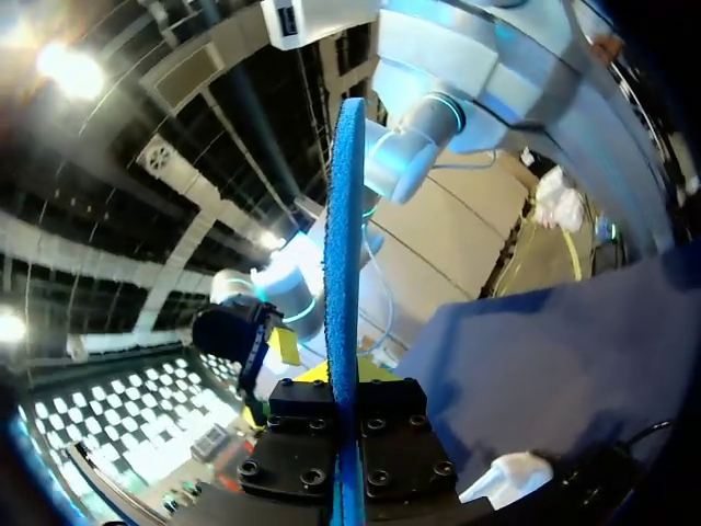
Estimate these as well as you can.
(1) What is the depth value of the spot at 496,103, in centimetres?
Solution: 31.7 centimetres
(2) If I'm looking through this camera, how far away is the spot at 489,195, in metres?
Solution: 2.245 metres
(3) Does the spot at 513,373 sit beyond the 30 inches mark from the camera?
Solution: no
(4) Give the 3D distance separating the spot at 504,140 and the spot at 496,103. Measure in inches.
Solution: 4.4 inches
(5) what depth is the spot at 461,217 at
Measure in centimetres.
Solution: 223.5 centimetres
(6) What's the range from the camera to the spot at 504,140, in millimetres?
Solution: 400 millimetres
